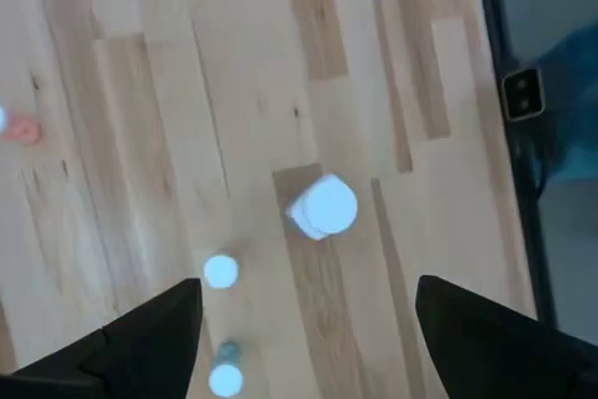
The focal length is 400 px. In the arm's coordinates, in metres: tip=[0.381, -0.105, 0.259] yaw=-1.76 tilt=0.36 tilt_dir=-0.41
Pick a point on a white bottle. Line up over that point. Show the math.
White bottle: at (323, 211)
Where the gripper would land: (262, 247)
Gap right in the picture ~ 0.040 m
Gap up in the picture ~ 0.030 m
Picture right, in the arm's axes = (cos(yaw), sin(yaw)) = (cos(-1.76), sin(-1.76)) = (-0.188, -0.982)
Picture up, in the arm's axes = (-sin(yaw), cos(yaw)) = (0.982, -0.188)
Move = gap right * picture right + gap up * picture up = 0.040 * (-0.188, -0.982) + 0.030 * (0.982, -0.188) = (0.022, -0.045) m
Goal = tip + move = (0.381, -0.105) + (0.022, -0.045) = (0.403, -0.150) m
Length of the move = sqrt(0.022**2 + (-0.045)**2) = 0.050 m
Lined up before moving (within 0.02 m)? 0.050 >= 0.02, so no
